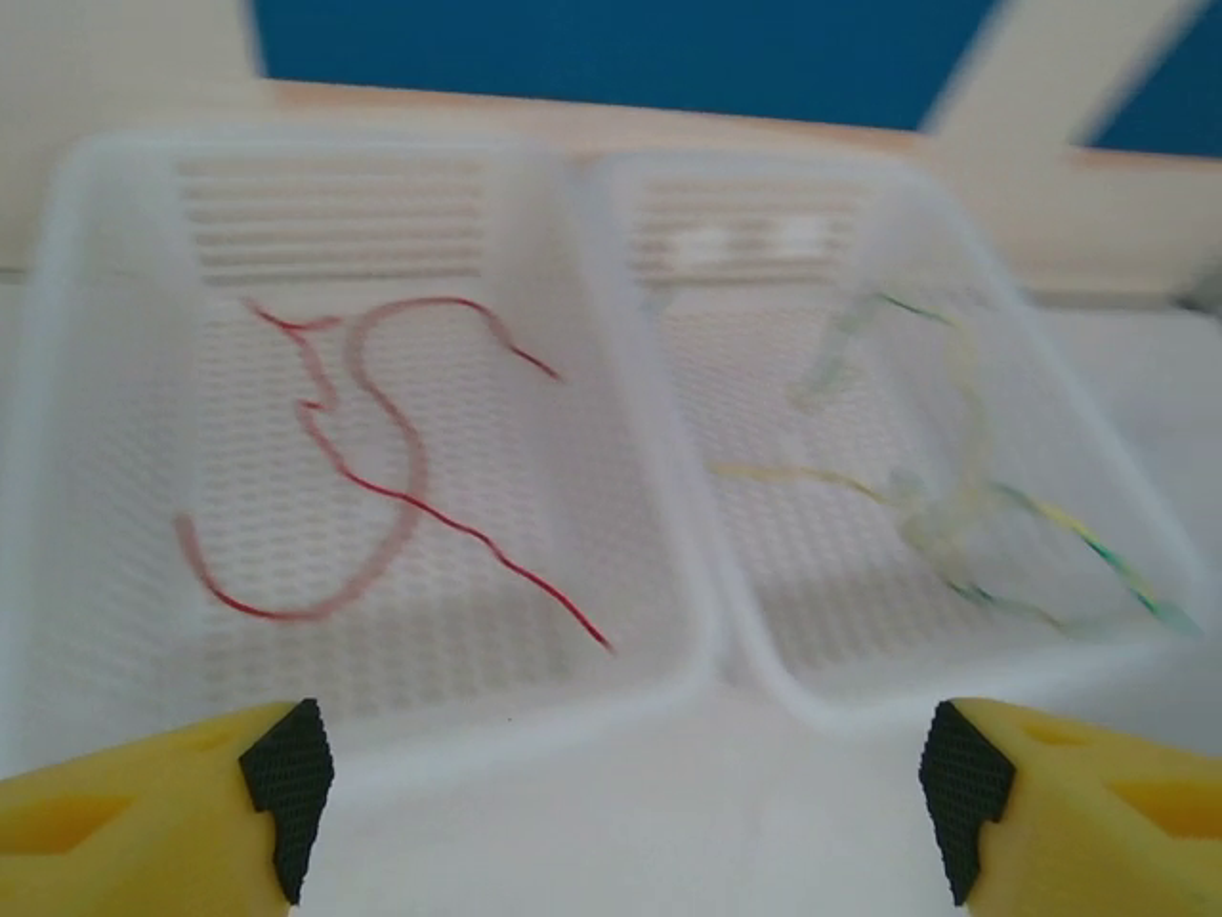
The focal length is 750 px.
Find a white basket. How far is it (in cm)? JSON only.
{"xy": [155, 396], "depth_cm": 37.5}
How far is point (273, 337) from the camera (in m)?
0.452
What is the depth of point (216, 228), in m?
0.424
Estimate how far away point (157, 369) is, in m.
0.383
